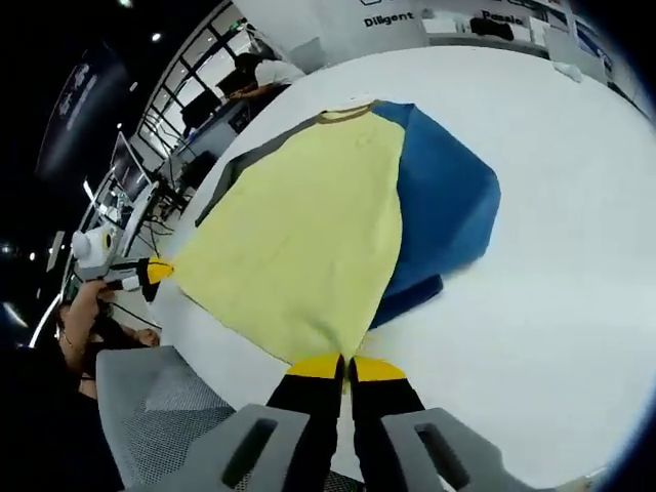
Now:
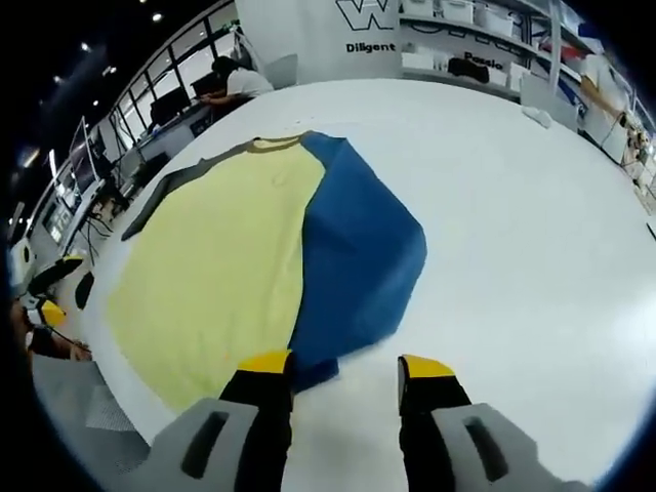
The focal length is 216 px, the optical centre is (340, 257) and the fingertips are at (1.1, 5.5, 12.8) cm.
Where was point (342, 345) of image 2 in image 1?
[444, 267]
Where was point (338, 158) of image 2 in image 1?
[413, 119]
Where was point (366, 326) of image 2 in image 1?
[459, 251]
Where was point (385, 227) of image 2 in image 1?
[465, 172]
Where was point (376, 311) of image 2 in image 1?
[466, 238]
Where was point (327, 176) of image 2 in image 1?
[408, 135]
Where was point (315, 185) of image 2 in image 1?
[399, 142]
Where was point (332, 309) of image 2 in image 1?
[433, 237]
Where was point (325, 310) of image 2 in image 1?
[426, 239]
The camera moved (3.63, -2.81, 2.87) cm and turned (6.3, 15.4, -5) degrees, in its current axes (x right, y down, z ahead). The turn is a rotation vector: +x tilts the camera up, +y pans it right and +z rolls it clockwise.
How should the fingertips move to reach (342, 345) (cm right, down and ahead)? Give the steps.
Same point in image 1: (444, 267)
Lens distortion: small
With the camera's turn undone = (444, 267) rotated by (-6.3, -15.4, 5) degrees = (378, 295)
Disparity in y = 295 − 345 = -50 px
Pixels from centre = 295 − 257 = 38 px
Depth = (focal length × move down − pixels from centre × move ahead) ÷ disparity = (216 × (-2.81) − 38 × 2.87) ÷ (-50) = (-606.96 − 109.06) ÷ (-50) = -716.02 ÷ (-50) = 14.3 cm
Right of the camera ≈ 0.1 cm
Down from the camera ≈ 6.2 cm
Offset = (right, down, depth) − fingertips = (0.1, 6.2, 14.3) − (1.1, 5.5, 12.8) = (-1.0, 0.7, 1.5) cm
Between the fingers? no
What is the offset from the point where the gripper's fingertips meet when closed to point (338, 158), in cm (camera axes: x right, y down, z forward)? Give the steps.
Same point in image 1: (413, 119)
Lens distortion: too large to triangulate
Estimated depth ≈ 25.2 cm
Right of the camera ≈ -0.2 cm
Down from the camera ≈ -12.4 cm
Offset = (right, down, depth) − fingertips = (-0.2, -12.4, 25.2) − (1.1, 5.5, 12.8) = (-1.3, -17.9, 12.4) cm
Between the fingers? no
